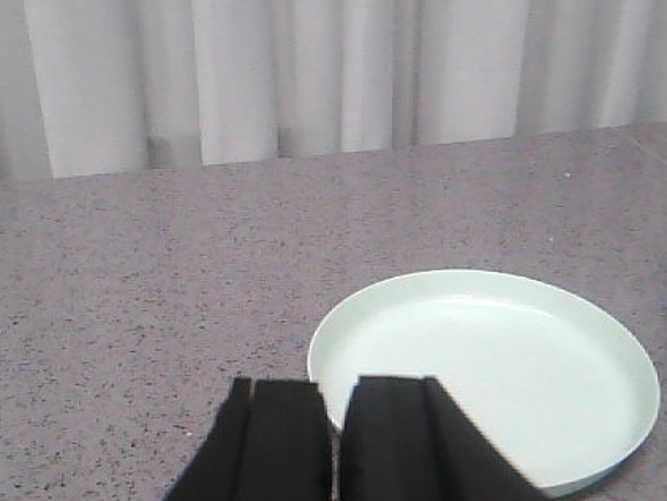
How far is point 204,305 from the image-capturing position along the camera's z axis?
504 mm

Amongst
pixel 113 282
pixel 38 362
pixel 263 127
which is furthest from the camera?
pixel 263 127

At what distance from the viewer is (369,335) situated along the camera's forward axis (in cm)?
46.2

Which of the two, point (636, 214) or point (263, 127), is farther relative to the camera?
point (263, 127)

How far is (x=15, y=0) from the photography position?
0.638 meters

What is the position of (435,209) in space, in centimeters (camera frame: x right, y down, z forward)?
(8.2, -3.3, 62.1)

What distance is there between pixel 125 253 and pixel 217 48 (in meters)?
0.203

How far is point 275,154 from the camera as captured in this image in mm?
733

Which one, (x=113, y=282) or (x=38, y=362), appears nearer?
(x=38, y=362)

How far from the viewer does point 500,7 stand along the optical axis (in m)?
0.689

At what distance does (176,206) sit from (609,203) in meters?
0.350

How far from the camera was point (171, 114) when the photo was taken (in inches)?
28.57

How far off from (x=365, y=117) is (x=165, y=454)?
1.361 ft

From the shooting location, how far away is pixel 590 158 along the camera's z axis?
0.705 m

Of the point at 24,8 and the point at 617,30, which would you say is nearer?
the point at 24,8

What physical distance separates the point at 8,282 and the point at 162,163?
235mm

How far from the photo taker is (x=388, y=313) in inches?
18.84

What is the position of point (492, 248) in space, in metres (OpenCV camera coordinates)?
(0.116, -0.001, 0.564)

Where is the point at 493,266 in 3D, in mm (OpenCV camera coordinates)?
(112, 11, 541)

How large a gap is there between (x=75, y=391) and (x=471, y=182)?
1.233 feet

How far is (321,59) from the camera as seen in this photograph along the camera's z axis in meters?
0.709

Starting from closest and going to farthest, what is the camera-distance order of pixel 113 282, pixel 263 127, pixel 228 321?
1. pixel 228 321
2. pixel 113 282
3. pixel 263 127

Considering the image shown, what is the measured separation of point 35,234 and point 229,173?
17.4cm
